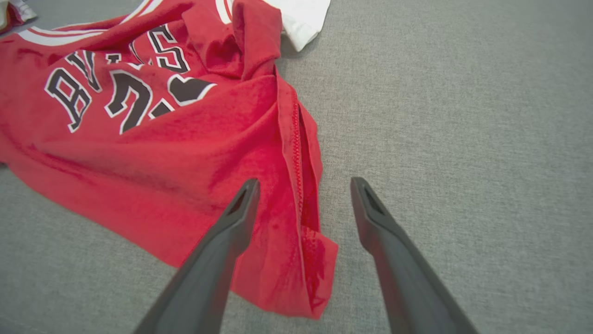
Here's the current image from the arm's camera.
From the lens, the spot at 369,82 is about 7.4 inches away.
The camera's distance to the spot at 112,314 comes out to 5.2 inches.
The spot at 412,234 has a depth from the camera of 5.3 inches.
